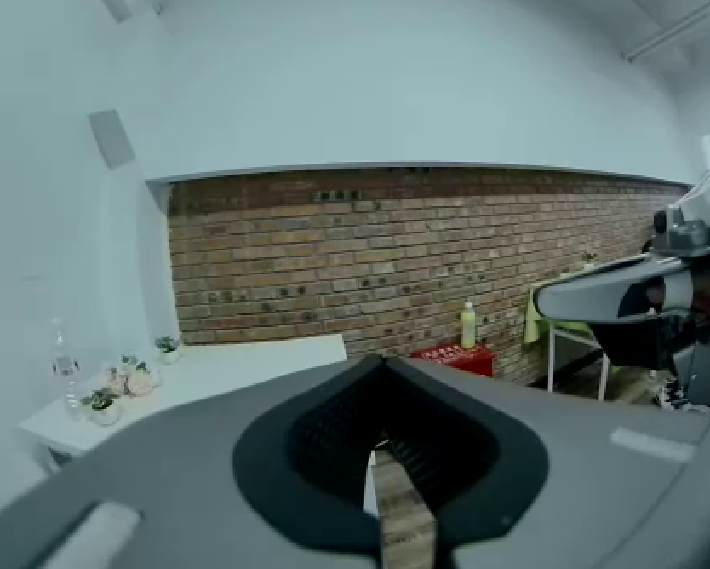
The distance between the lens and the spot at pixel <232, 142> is 86.8 cm.
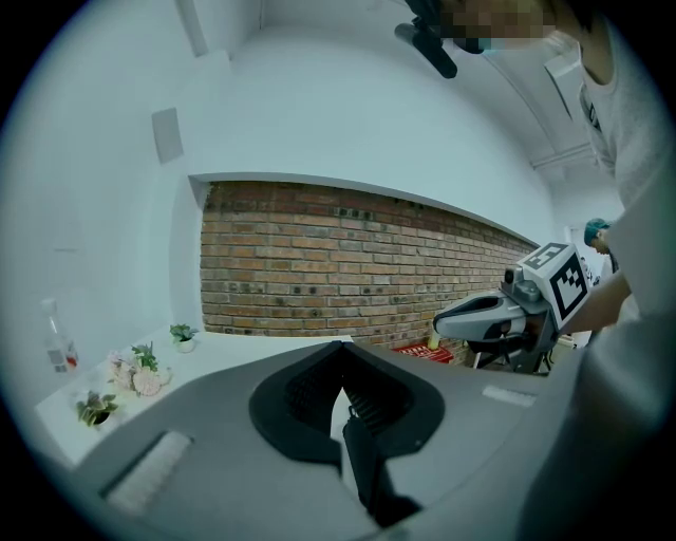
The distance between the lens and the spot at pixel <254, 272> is 71.1 cm.
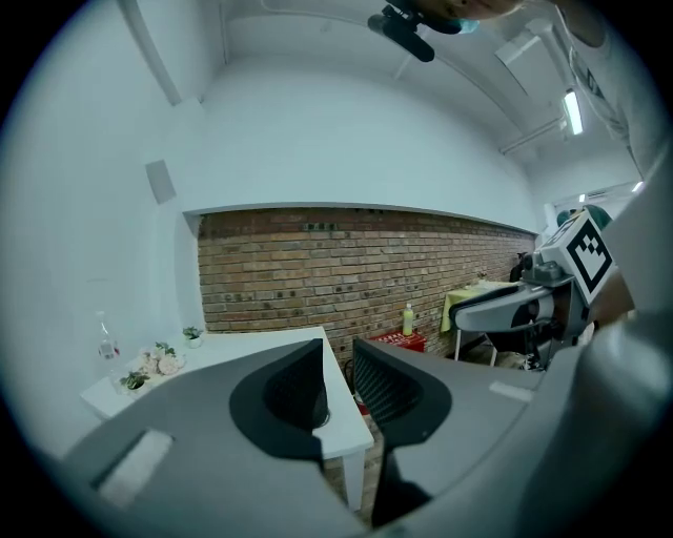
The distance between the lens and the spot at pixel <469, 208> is 122.4 cm.
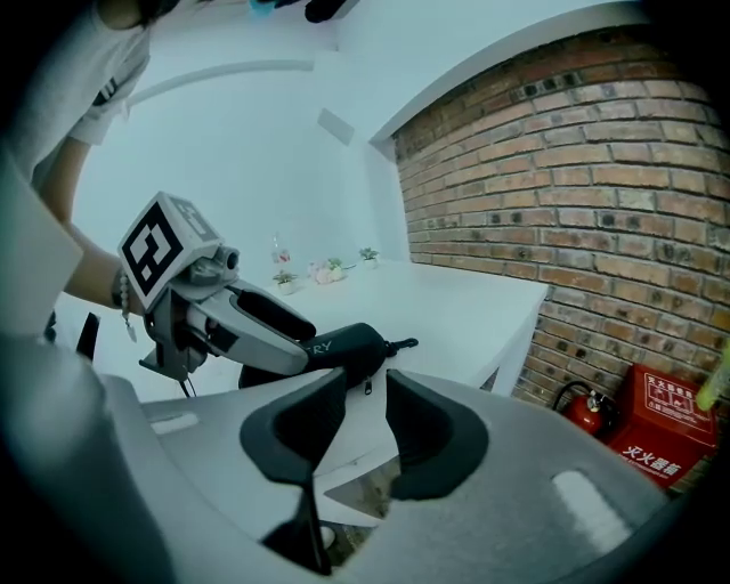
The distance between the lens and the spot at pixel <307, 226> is 84.0 cm.
